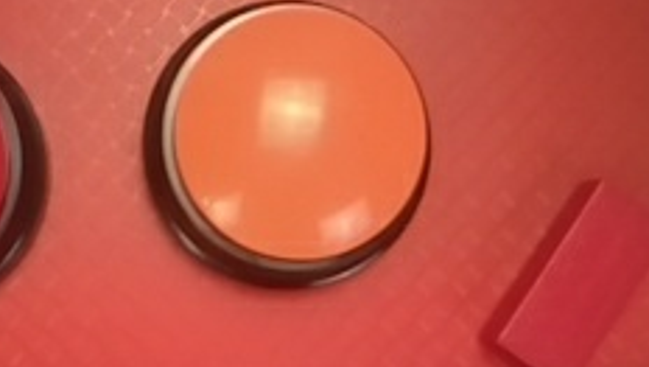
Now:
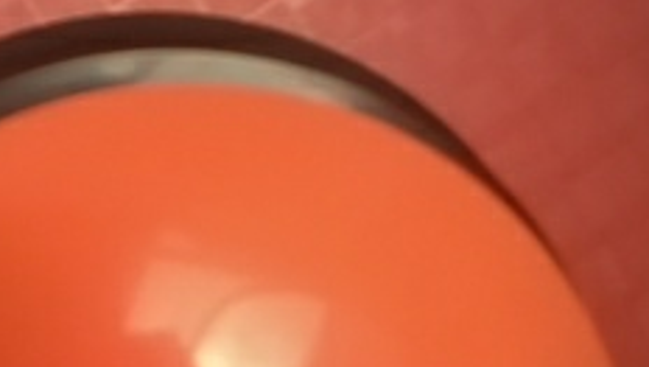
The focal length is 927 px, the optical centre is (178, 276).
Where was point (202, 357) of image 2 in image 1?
[284, 80]
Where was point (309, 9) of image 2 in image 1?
out of view
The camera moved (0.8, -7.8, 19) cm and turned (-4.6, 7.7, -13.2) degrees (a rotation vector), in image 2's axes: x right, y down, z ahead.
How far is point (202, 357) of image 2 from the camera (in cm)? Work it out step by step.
Same point in image 1: (284, 80)
Lens distortion: small
Corrected for the turn = (284, 80) rotated by (4.6, -7.7, 13.2) degrees = (212, 19)
Parallax in y = 19 − 357 = -338 px
Pixels from centre = 19 − 276 = -257 px
Depth = (focal length × move down − pixels from centre × move ahead) / parallax = (927 × (-7.8) − (-257) × 19) / (-338) = (-7230.6 − (-4883)) / (-338) = -2347.6 / (-338) = 6.9 cm
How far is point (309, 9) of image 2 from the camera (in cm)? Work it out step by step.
Same point in image 1: out of view, so can't triangulate
Depth ≈ 9.9 cm
